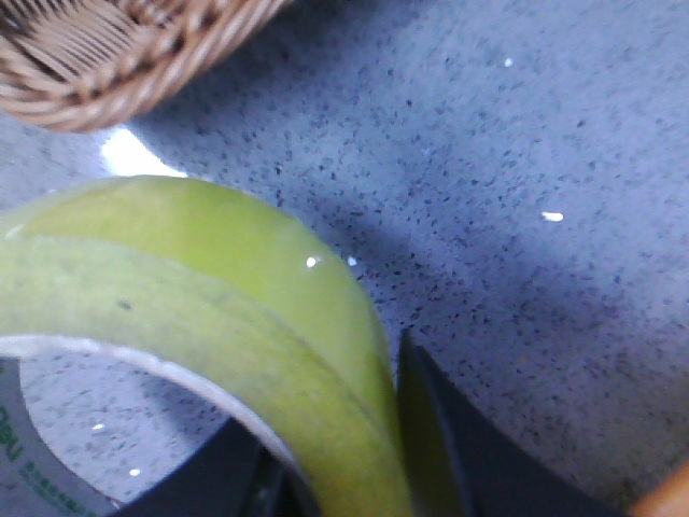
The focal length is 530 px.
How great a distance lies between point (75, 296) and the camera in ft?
0.244

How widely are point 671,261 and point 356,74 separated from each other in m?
0.140

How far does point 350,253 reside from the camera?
0.208 meters

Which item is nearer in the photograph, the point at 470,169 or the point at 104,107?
the point at 104,107

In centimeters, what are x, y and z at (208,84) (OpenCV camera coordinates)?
(-5.2, -6.3, 20.9)

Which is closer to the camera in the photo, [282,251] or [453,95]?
[282,251]

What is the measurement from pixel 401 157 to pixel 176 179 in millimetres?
119

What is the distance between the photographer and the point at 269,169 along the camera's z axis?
0.683 ft

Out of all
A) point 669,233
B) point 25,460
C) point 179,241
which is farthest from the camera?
point 669,233

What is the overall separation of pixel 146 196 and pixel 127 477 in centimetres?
16.4

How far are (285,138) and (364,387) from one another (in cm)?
14.1

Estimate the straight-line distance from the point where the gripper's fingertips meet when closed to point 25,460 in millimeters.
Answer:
79

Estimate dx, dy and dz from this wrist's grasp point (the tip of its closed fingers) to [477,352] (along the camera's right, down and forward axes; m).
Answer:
(0.050, 0.009, 0.090)

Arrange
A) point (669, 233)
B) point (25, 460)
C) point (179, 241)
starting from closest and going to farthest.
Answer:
point (179, 241) → point (25, 460) → point (669, 233)

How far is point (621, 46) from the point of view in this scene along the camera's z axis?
20.7 cm

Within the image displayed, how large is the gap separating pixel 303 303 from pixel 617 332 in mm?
164

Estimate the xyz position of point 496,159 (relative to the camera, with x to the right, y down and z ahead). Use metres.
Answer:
(0.061, -0.034, 0.207)

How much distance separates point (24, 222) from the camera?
7.8 centimetres

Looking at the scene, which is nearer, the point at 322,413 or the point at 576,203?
the point at 322,413

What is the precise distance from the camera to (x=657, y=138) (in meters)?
0.207

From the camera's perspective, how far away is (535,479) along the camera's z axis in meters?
0.067

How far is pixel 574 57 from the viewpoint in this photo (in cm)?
20.7

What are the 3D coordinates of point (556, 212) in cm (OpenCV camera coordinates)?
(8.3, -1.3, 20.7)

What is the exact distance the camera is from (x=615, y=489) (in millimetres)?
198

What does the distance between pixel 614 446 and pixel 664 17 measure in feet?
0.541

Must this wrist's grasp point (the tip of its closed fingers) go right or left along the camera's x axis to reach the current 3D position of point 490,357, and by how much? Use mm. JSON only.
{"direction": "right", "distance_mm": 55}

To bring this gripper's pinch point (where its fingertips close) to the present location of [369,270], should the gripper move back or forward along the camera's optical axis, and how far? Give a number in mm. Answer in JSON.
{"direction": "forward", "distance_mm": 91}
